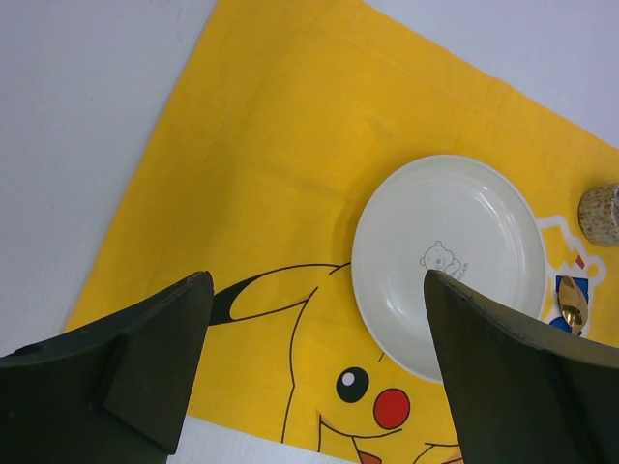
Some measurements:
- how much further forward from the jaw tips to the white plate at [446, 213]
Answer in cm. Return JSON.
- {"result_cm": 16.0}
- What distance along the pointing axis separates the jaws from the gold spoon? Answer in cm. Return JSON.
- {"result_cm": 11.6}
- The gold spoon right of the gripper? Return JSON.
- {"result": true}
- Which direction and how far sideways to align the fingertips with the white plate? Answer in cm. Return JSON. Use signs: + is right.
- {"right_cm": 12.0}
